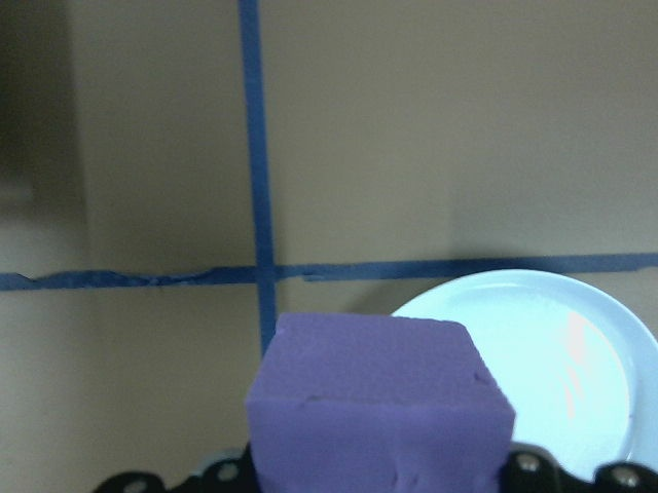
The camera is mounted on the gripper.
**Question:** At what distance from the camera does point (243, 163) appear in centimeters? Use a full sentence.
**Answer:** The camera depth at point (243, 163) is 25.9 centimeters.

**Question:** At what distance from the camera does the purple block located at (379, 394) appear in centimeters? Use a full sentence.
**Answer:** The camera depth at the purple block located at (379, 394) is 11.4 centimeters.

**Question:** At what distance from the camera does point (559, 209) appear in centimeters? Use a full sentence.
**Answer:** The camera depth at point (559, 209) is 26.2 centimeters.

